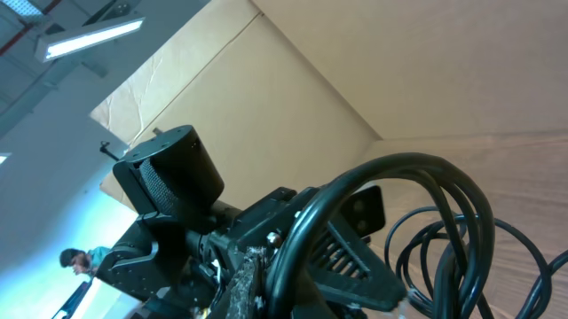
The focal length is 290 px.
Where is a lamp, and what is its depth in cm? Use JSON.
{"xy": [85, 36], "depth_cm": 278.8}
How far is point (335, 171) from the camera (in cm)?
111.7
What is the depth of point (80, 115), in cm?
326.2
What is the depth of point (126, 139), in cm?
92.3
